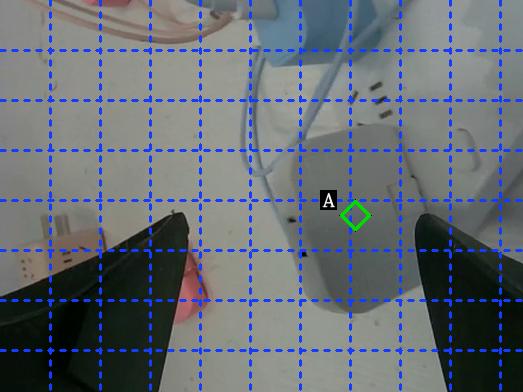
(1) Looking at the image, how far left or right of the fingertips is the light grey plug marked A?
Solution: right: 2.0 cm
